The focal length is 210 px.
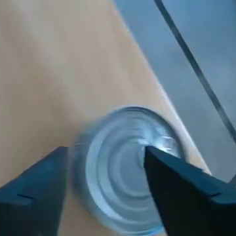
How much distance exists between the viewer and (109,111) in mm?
181

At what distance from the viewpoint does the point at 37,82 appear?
0.505 feet

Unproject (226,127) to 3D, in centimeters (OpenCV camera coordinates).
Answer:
(80.4, 7.2, 172.4)

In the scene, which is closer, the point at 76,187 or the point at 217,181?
the point at 217,181

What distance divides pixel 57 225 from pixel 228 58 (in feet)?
6.967

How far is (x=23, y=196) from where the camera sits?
5.6cm

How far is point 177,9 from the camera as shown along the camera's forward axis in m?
1.704

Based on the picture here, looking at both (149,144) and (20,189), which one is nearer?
(20,189)

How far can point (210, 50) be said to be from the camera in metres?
1.811

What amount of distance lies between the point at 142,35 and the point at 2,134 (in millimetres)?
1469

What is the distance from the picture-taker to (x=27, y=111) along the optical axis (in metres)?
0.146

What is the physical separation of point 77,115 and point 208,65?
1803 mm

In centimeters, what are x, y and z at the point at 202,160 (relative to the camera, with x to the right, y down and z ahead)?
(8.3, 4.3, 22.5)

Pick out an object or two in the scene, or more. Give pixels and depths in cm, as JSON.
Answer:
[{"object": "silver-lidded tin", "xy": [127, 166], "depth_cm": 14.0}]

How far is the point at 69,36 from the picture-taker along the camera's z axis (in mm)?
176

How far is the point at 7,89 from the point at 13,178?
0.201ft

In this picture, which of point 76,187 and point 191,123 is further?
point 191,123

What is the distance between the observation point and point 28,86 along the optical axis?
150mm
